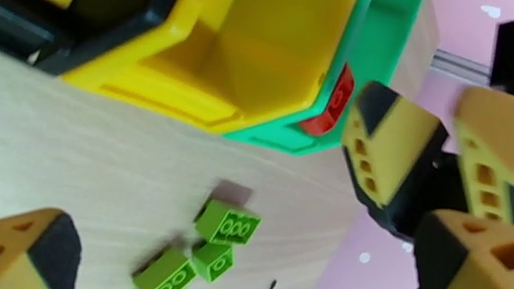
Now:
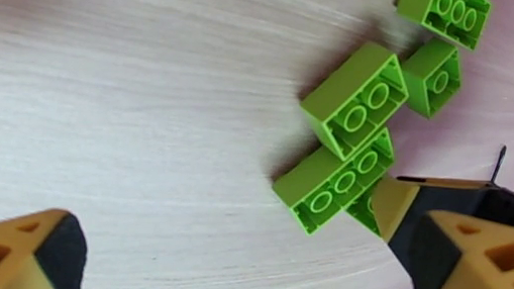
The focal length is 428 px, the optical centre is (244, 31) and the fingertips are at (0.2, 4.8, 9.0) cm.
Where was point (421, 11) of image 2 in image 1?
[211, 233]
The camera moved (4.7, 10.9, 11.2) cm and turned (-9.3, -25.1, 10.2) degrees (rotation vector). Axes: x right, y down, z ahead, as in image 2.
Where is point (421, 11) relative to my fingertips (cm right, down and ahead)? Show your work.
Match in image 1: (211, 233)
Lens distortion: too large to triangulate
Depth ≈ 19.3 cm
Right of the camera ≈ 8.6 cm
Down from the camera ≈ -0.9 cm
Offset = (right, down, depth) - fingertips = (8.6, -0.9, 19.3) - (0.2, 4.8, 9.0) = (8.4, -5.7, 10.3) cm
Between the fingers? no
